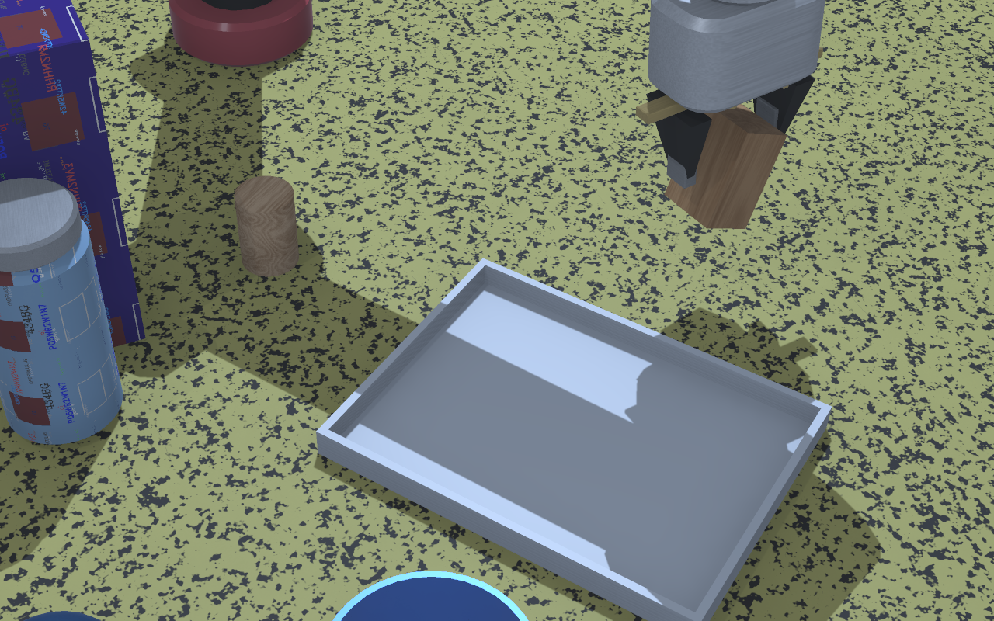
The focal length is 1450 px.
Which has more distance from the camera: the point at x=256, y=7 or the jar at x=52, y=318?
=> Probably the point at x=256, y=7.
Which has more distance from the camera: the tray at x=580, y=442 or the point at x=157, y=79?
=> Probably the point at x=157, y=79.
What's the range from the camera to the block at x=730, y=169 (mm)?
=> Maybe 768 mm.
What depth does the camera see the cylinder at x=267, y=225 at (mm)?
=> Maybe 828 mm.
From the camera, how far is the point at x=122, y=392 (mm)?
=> It's roughly 772 mm from the lens.
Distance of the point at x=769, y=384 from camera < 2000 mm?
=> yep
